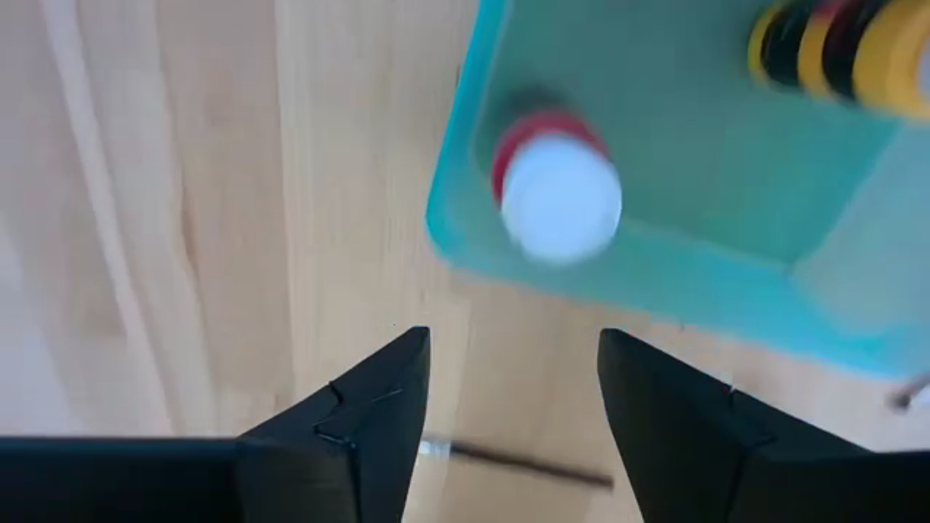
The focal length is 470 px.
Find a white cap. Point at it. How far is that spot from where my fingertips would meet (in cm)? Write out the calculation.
Where the fingertips would meet: at (512, 348), depth ≈ 11.0 cm
White cap: at (560, 189), depth ≈ 10.5 cm
Ahead = object depth - fingertip depth = 10.5 - 11.0 = -0.5 cm
Right of the fingertips ≈ 1.0 cm
Down from the fingertips ≈ -3.6 cm
Straight-line distance = √(ahead² + right² + down²) = √((-0.5)² + 1.0² + (-3.6)²) = 3.8 cm
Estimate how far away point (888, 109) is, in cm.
12.3
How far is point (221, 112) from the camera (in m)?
0.201
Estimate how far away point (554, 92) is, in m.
0.190
